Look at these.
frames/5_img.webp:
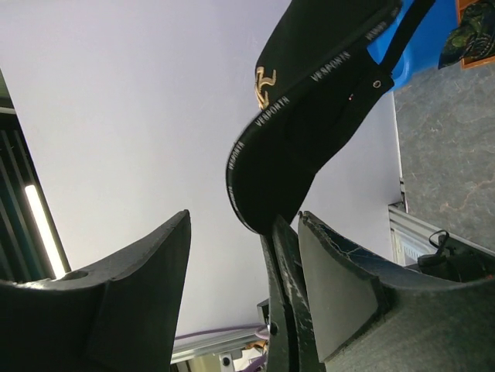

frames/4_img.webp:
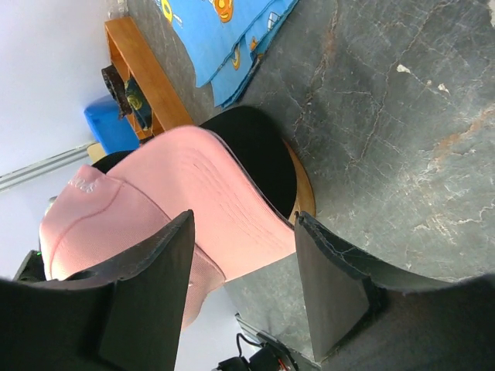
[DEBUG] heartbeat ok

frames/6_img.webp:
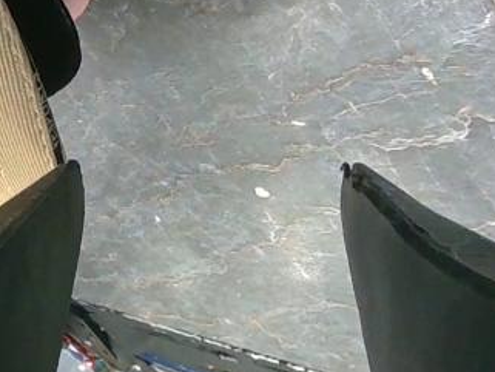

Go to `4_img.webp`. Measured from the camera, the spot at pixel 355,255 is 9.0 centimetres away.
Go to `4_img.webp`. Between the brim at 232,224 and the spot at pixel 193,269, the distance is 4.8 centimetres.
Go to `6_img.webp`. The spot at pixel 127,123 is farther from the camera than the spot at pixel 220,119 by 4.3 centimetres.
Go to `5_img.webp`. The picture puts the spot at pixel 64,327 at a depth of 5.1 centimetres.
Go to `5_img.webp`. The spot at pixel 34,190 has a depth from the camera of 238.1 centimetres.
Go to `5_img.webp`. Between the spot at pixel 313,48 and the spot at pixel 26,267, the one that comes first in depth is the spot at pixel 313,48.
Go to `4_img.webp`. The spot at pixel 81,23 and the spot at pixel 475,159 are 59.5 centimetres apart.
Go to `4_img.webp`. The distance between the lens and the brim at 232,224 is 23.4 centimetres.
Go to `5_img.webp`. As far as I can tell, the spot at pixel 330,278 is 9.3 centimetres from the camera.
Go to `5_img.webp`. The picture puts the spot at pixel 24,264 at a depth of 220.7 centimetres.
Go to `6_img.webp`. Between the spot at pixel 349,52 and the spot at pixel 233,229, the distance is 14.4 centimetres.
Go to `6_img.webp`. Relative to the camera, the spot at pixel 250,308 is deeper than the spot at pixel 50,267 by 25.3 centimetres.
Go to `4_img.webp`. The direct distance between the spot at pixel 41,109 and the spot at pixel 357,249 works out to 78.1 centimetres.
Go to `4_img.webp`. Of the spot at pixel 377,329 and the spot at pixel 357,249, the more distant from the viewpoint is the spot at pixel 357,249.
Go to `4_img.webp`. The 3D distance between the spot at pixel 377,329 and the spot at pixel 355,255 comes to 3.3 centimetres.
